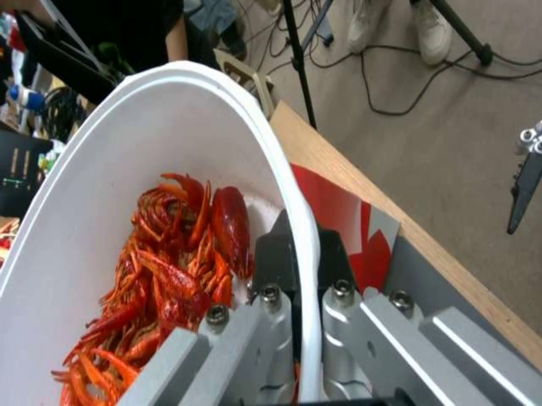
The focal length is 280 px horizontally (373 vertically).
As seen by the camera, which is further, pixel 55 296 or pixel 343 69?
pixel 343 69

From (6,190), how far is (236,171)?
1.387 metres

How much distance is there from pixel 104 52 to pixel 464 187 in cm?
134.0

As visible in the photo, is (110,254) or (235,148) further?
(110,254)

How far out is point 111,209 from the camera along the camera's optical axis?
0.826 ft

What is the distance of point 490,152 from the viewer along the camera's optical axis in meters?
1.001

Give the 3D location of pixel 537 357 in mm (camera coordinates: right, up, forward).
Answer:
(298, -130, 305)

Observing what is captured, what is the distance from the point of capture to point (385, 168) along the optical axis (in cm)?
123.5

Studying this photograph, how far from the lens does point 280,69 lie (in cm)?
173.2

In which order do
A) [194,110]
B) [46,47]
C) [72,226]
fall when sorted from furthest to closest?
[46,47]
[72,226]
[194,110]

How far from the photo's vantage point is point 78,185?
234mm

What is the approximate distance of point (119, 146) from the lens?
22.9cm

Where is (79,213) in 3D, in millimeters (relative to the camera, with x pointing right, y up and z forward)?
(-171, -8, 241)

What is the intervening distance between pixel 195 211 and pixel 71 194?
0.107 meters

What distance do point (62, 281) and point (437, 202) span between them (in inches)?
47.33

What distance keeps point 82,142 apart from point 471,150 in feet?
4.058

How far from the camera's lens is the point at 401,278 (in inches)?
15.57

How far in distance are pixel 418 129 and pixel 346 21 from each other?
0.626m

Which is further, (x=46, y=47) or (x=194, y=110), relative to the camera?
(x=46, y=47)

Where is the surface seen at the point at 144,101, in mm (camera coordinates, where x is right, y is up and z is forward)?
(-96, 57, 206)

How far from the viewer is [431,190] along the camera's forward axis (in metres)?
1.109

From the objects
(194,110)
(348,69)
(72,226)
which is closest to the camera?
(194,110)

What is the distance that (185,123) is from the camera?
212mm
